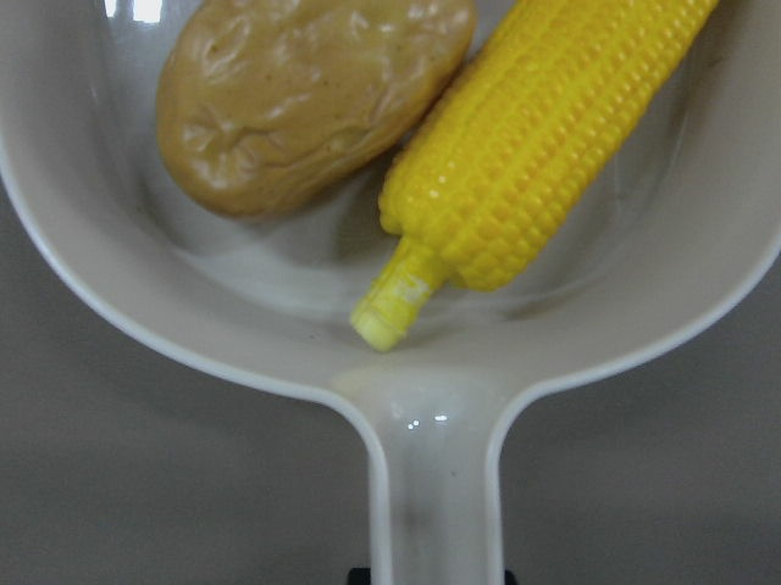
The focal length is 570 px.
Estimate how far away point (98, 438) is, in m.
0.188
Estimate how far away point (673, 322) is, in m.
0.145
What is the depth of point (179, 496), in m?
0.191
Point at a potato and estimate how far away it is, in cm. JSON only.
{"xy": [283, 94], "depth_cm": 14.3}
